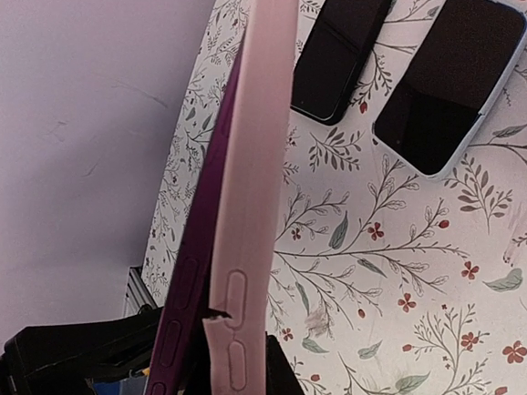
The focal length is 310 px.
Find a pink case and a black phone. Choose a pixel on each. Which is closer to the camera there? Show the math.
Pink case: at (252, 181), depth ≈ 6.1 cm
Black phone: at (339, 45), depth ≈ 26.2 cm
Compare the depths: 6.1 < 26.2
Closer to the camera: pink case
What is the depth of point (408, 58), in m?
0.217
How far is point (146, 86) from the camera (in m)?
0.566
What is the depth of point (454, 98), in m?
0.174
